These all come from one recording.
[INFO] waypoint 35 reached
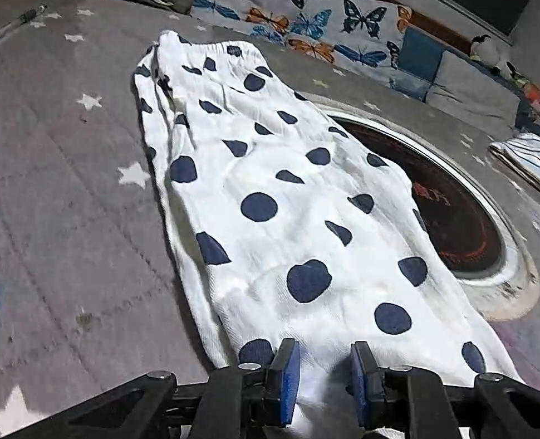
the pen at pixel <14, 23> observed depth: 34.5 centimeters
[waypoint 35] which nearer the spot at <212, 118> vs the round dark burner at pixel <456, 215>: the spot at <212, 118>
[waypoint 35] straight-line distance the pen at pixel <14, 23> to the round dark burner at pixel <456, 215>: 49.9 centimeters
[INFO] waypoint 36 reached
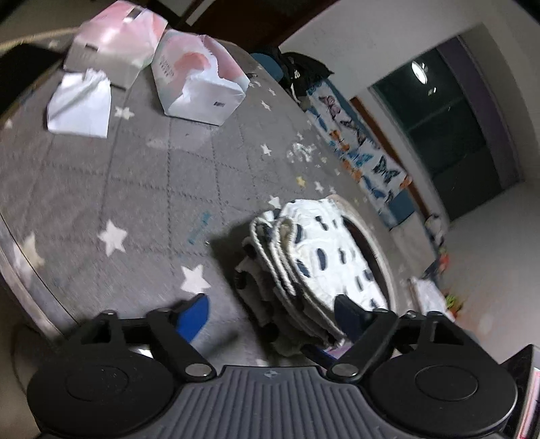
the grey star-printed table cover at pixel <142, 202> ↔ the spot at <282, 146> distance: 28.4 centimeters
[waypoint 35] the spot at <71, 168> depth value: 21.7 centimeters
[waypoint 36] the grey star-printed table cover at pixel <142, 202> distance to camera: 16.4 centimeters
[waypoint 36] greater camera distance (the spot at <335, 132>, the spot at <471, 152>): the spot at <471, 152>
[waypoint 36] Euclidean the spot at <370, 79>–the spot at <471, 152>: 163.2 centimeters
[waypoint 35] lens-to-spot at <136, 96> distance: 31.1 centimeters
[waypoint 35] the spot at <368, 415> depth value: 9.4 centimeters
